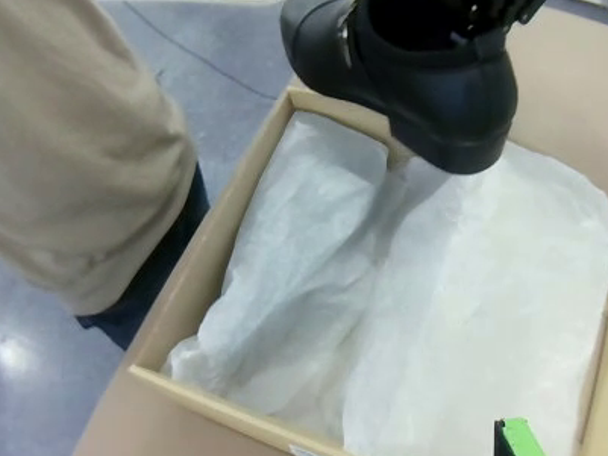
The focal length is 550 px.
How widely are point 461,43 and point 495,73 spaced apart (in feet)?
0.093

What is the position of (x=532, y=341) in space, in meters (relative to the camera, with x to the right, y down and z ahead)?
(0.202, 0.097, 0.449)

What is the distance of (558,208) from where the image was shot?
0.491m

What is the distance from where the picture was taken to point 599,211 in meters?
0.498

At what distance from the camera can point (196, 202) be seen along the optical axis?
0.836 m

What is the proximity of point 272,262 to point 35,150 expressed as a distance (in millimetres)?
303

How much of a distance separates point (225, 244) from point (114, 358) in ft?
4.099

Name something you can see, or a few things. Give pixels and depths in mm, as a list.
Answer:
- held shoe [422,65]: 334 mm
- box [255,429]: 407 mm

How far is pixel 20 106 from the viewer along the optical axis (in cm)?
52.1

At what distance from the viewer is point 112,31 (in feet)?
2.137

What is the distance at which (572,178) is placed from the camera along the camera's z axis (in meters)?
0.499

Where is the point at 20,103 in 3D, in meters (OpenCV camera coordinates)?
(-0.297, -0.136, 0.519)

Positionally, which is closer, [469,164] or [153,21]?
[469,164]

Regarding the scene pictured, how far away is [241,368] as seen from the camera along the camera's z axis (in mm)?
480

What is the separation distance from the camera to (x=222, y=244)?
0.529 meters

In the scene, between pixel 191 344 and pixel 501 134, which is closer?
pixel 501 134

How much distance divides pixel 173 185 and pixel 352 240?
0.336 metres

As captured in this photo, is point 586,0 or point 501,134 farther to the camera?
point 586,0
